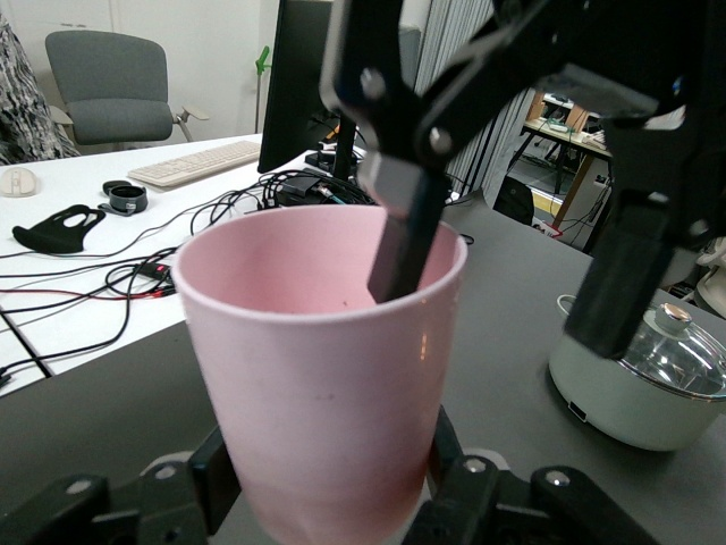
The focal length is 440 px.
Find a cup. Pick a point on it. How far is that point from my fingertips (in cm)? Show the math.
Where the fingertips would meet: pixel (338, 443), depth ≈ 16.4 cm
Cup: pixel (322, 386), depth ≈ 8.6 cm
Forward = object depth - fingertip depth = 8.6 - 16.4 = -7.8 cm
Right of the fingertips ≈ 0.2 cm
Down from the fingertips ≈ -4.1 cm
Total distance = √(forward² + right² + down²) = √((-7.8)² + 0.2² + (-4.1)²) = 8.8 cm
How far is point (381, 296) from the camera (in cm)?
12.8
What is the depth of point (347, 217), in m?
0.14
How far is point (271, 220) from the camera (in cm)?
12.9
